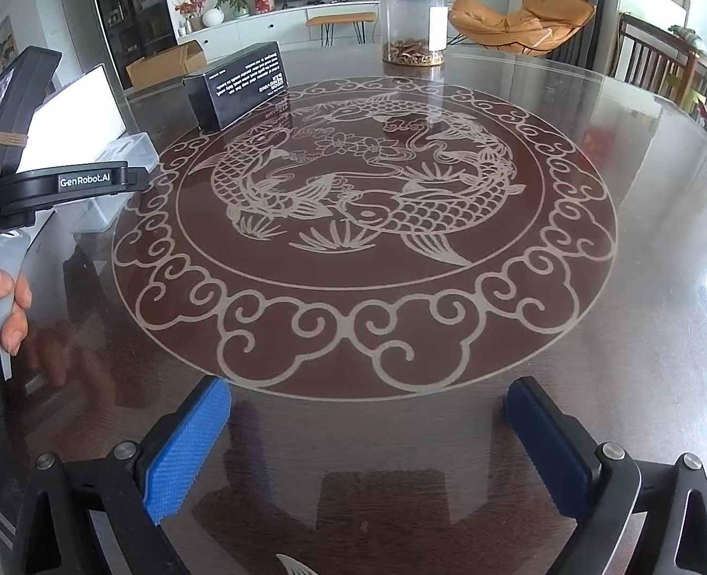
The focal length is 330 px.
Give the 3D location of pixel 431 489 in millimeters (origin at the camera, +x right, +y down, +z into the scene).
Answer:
(25, 67, 94)

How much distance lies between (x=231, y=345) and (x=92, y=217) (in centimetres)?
17.2

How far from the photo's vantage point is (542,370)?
0.114 metres

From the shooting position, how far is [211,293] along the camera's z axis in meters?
0.150

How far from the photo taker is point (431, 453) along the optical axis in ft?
0.332

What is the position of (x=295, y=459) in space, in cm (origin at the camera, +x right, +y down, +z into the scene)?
(-2.1, 6.0, 10.4)

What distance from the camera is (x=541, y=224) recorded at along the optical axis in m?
0.160

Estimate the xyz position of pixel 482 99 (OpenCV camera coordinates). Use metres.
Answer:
(0.122, -0.179, 0.264)

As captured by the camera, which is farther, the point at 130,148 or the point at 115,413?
the point at 130,148

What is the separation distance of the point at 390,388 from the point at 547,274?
0.093 metres

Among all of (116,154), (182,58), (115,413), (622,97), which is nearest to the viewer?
(115,413)

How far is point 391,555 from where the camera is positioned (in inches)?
3.19

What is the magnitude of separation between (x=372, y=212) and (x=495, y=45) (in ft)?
5.932

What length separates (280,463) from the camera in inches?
4.05

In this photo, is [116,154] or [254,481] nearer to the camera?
[254,481]

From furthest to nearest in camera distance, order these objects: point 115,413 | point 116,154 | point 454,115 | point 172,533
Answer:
point 454,115
point 116,154
point 115,413
point 172,533

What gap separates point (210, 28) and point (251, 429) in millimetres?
3141

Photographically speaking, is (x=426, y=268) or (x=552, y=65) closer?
(x=426, y=268)

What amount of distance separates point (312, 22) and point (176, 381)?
2.563m

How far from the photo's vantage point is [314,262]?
155 mm

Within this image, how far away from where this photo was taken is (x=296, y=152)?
218mm

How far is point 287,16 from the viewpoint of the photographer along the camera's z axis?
193.2cm

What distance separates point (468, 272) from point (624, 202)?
148 millimetres
